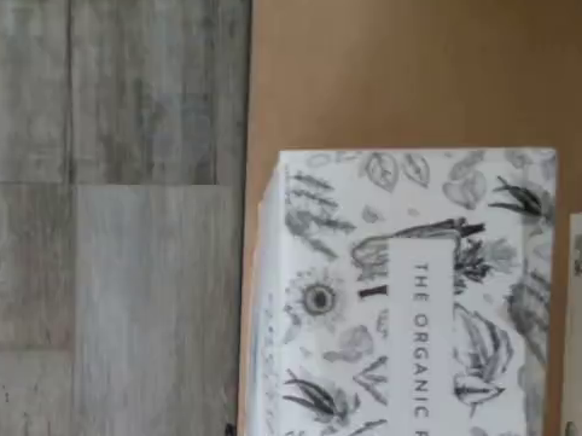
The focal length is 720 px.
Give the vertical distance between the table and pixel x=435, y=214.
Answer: 7.3 inches
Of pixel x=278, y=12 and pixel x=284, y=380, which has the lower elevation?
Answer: pixel x=278, y=12
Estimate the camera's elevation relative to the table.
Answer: 13.9 inches
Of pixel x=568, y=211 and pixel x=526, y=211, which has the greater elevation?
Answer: pixel x=526, y=211
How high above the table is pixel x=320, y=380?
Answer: 7.3 inches
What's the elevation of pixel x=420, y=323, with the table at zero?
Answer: 7.3 inches
